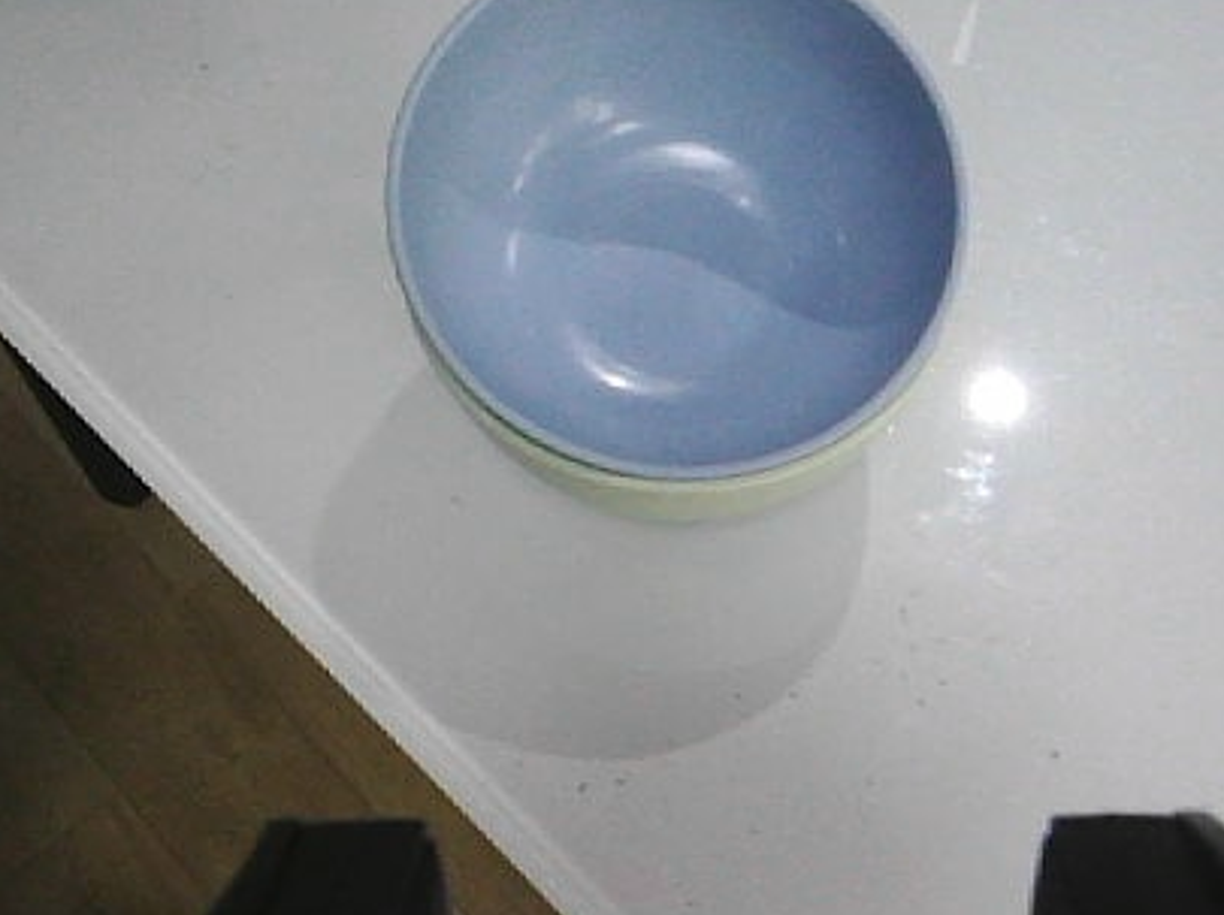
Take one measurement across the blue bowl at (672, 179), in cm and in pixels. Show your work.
Actual size ≈ 13.3 cm
Opposite edges: (388, 205), (956, 205)
Size in pixels = 956 − 388 = 568 px
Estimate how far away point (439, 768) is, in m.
0.36
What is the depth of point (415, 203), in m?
0.34
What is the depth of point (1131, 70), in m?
0.46
